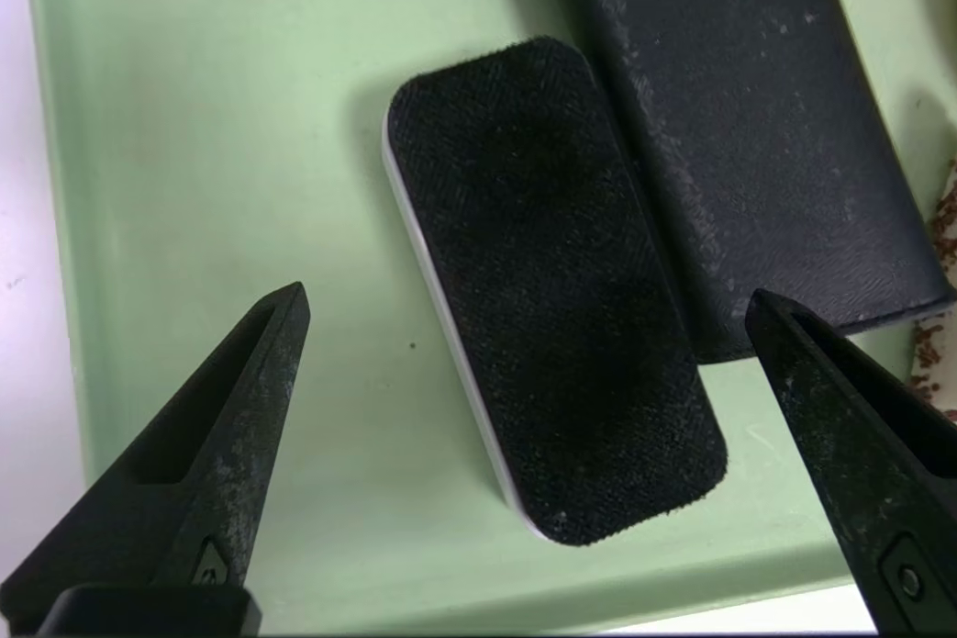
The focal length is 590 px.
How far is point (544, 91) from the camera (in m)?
0.147
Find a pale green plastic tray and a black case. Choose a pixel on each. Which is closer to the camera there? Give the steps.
Pale green plastic tray: pixel (221, 84), depth: about 17.1 cm
Black case: pixel (727, 60), depth: about 14.8 cm
Compare the depths: 14.8 < 17.1
Closer to the camera: black case
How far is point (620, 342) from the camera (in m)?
0.147
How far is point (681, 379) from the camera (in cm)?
14.8
